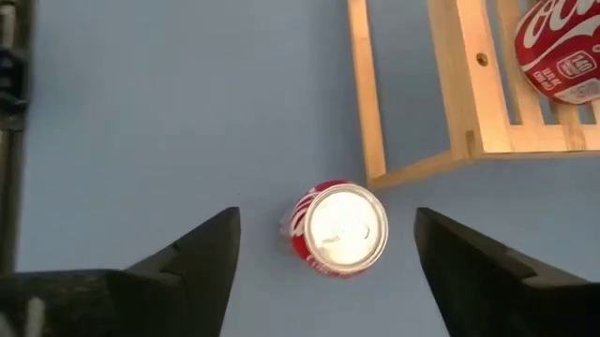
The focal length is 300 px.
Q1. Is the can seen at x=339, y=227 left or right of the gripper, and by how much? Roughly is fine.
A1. Right by 8 mm

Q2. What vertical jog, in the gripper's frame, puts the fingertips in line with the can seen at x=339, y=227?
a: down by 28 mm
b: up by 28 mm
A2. a

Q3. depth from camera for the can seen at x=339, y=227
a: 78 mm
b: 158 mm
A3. b

